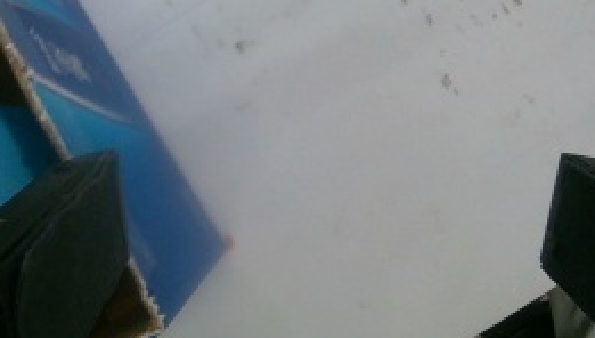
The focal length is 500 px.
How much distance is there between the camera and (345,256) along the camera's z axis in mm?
346

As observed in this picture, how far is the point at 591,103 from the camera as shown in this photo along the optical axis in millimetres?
347

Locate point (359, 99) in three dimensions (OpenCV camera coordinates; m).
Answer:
(0.042, -0.048, 0.342)

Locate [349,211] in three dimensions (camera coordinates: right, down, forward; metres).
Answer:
(0.036, 0.029, 0.345)

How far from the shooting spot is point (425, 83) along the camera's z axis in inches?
13.51

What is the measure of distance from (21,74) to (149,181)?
0.299ft

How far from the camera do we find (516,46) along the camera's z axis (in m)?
0.344

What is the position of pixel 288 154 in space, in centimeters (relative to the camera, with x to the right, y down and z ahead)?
(-0.6, -1.0, 34.2)

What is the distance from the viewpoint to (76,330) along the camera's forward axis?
0.079m

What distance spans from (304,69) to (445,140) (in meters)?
0.109

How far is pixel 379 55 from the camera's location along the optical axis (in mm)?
342

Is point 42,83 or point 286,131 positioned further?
point 286,131

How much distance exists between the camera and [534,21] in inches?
13.53

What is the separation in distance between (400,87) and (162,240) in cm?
19.8

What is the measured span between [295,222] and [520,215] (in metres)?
0.157

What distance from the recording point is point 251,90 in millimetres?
340

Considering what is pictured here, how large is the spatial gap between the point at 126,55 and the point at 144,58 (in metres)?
0.013

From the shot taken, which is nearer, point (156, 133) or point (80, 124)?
point (80, 124)

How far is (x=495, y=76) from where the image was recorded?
344 millimetres

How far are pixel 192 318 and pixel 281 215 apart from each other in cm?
9.5

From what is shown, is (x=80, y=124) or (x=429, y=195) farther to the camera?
(x=429, y=195)
